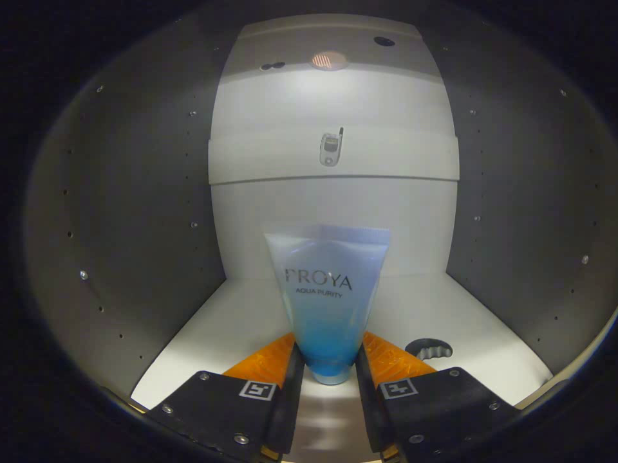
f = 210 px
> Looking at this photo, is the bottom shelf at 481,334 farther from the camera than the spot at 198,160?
No.
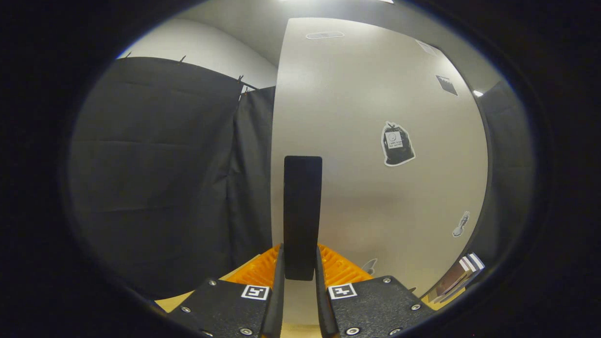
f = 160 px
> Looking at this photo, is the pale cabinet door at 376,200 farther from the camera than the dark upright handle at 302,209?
Yes.
